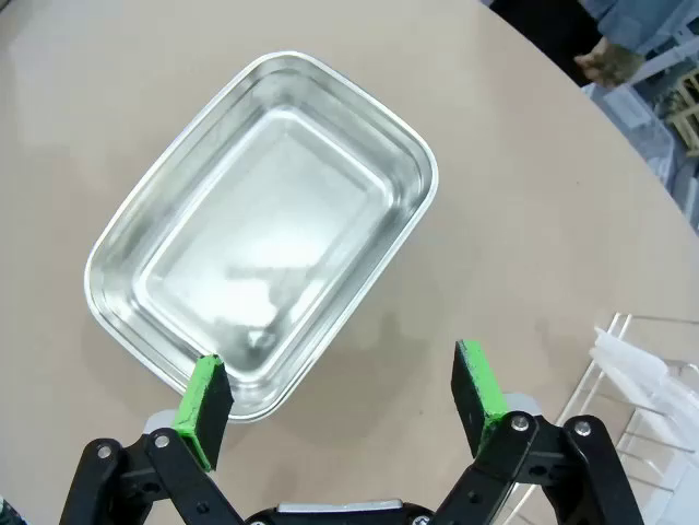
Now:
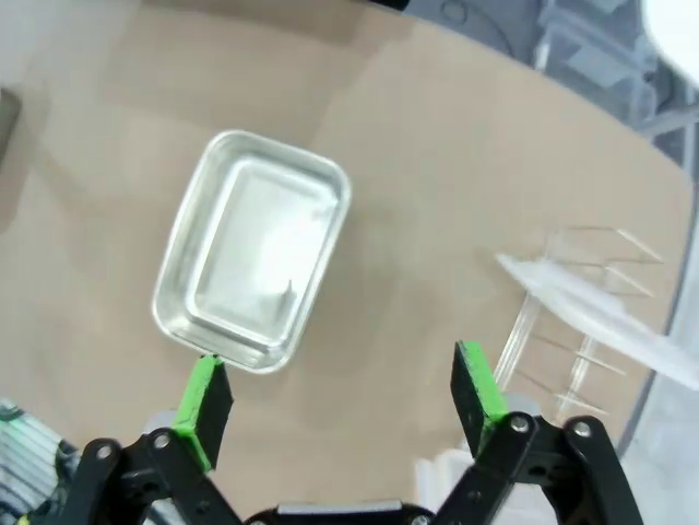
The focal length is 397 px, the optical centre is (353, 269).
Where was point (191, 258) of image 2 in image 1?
[162, 219]
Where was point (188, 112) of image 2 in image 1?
[228, 35]
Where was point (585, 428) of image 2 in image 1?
on the gripper
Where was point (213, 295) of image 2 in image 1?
[175, 284]
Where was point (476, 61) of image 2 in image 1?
[577, 108]
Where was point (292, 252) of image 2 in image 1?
[313, 255]
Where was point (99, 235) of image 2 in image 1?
[52, 150]
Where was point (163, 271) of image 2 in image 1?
[116, 219]
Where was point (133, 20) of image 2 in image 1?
out of view
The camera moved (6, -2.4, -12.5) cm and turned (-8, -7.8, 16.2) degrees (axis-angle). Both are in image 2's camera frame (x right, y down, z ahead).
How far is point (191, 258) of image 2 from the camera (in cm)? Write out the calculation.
Match in image 1: (162, 219)
Lens distortion: too large to triangulate
Depth: about 37.5 cm
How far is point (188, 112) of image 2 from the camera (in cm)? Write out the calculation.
Match in image 1: (228, 35)
Lens distortion: too large to triangulate
Depth: about 38.6 cm
